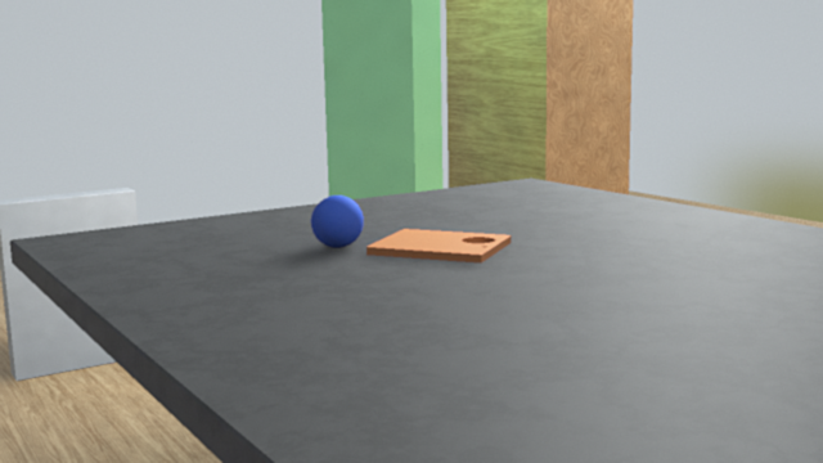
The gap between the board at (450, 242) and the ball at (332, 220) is 2.1 centimeters.
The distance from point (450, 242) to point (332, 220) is 12.7 centimeters.
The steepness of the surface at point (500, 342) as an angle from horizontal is 0°.
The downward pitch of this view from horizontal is 11°.
